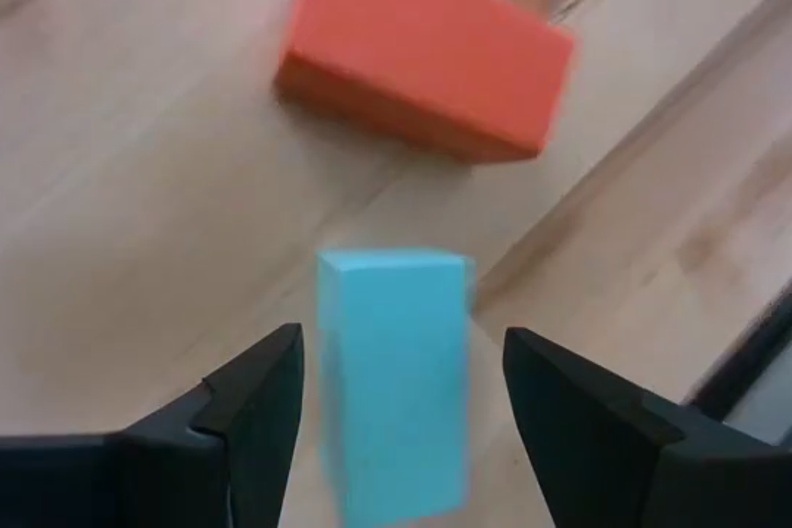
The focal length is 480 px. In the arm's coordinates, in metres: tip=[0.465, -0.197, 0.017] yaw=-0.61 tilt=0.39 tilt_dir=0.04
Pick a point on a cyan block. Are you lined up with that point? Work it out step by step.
Cyan block: pixel (395, 373)
Going straight down, the gripper lands at: (419, 350)
Error right in the picture ≈ -0.007 m
Error up in the picture ≈ -0.004 m
Picture right, in the arm's axes = (cos(yaw), sin(yaw)) = (cos(-0.61), sin(-0.61)) = (0.820, -0.573)
Picture up, in the arm's axes = (-sin(yaw), cos(yaw)) = (0.573, 0.820)
Move = error right · picture right + error up · picture up = -0.007 · (0.820, -0.573) + (-0.004) · (0.573, 0.820) = (-0.008, 0.001) m
Goal = tip + move = (0.465, -0.197) + (-0.008, 0.001) = (0.457, -0.196) m
Length of the move = √((-0.008)² + 0.001²) = 0.008 m
Lined up (within 0.02 m)? 0.008 < 0.02, so yes
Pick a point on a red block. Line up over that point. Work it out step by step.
Red block: pixel (426, 74)
Going straight down, the gripper lands at: (419, 350)
Error right in the picture ≈ 0.000 m
Error up in the picture ≈ 0.060 m
Picture right, in the arm's axes = (cos(yaw), sin(yaw)) = (cos(-0.61), sin(-0.61)) = (0.820, -0.573)
Picture up, in the arm's axes = (-sin(yaw), cos(yaw)) = (0.573, 0.820)
Move = error right · picture right + error up · picture up = 0.000 · (0.820, -0.573) + 0.060 · (0.573, 0.820) = (0.034, 0.049) m
Goal = tip + move = (0.465, -0.197) + (0.034, 0.049) = (0.499, -0.148) m
Length of the move = √(0.034² + 0.049²) = 0.060 m
Already lined up (within 0.02 m)? 0.060 ≥ 0.02, so no
